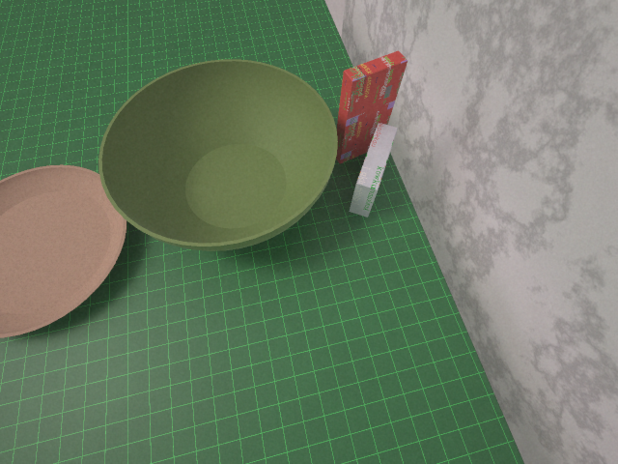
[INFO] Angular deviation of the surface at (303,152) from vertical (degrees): 42
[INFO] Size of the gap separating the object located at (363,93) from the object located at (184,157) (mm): 12
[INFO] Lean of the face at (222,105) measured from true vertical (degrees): 38
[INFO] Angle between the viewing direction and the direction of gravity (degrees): 25
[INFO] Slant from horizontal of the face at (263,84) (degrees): 68
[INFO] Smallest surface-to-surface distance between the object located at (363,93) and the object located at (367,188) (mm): 6
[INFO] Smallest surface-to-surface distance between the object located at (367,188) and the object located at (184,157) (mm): 28
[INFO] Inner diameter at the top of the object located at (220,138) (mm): 228
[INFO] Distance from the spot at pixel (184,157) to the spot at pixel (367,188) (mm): 229
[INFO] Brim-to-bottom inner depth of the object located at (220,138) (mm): 80
